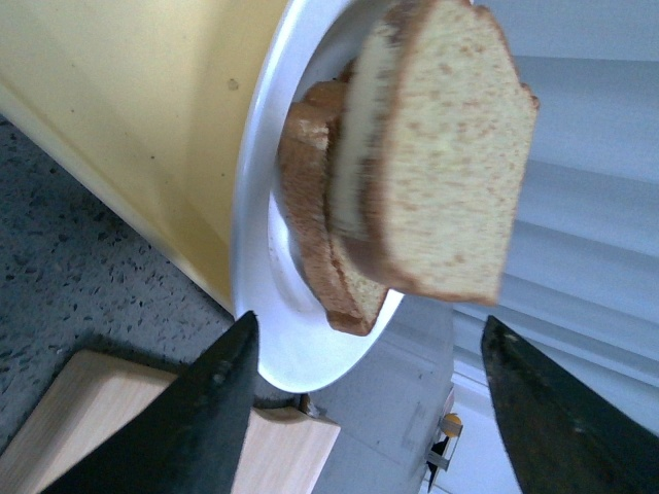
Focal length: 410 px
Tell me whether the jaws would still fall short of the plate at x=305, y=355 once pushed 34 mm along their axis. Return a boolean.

true

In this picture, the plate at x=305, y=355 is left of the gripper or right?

left

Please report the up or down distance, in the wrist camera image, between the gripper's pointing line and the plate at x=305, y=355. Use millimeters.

56 mm down

